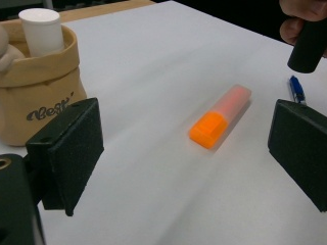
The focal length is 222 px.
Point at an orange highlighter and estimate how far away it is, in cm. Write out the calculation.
Pixel: (220, 117)
Endpoints: (211, 107), (230, 122)
Size in the image = √((230 - 211)² + (122 - 107)²) = 24 px
True size ≈ 2.5 cm
Distance = focal length · true size / size in the image = 222 · 2.5 / 24 = 23.1 cm
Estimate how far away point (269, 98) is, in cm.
29.6
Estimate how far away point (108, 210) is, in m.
0.16
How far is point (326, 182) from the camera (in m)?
0.07
